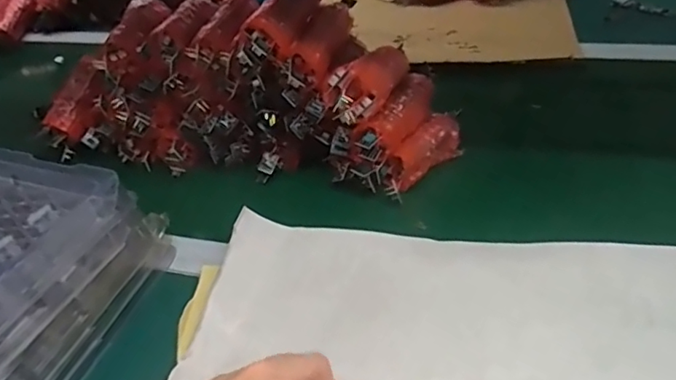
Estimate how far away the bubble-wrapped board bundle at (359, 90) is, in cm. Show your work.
Edge pixels: (325, 104), (409, 62)
Actual size ≈ 8.9 cm
Size in pixels = √((409 − 325)² + (104 − 62)²) = 94 px
Focal length ≈ 580 px
Distance = focal length × actual size / size in pixels = 580 × 8.9 / 94 = 54.9 cm
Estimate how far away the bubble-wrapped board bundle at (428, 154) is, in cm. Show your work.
Edge pixels: (384, 181), (459, 127)
Actual size ≈ 9.3 cm
Size in pixels = √((459 − 384)² + (181 − 127)²) = 92 px
Distance = focal length × actual size / size in pixels = 580 × 9.3 / 92 = 58.6 cm
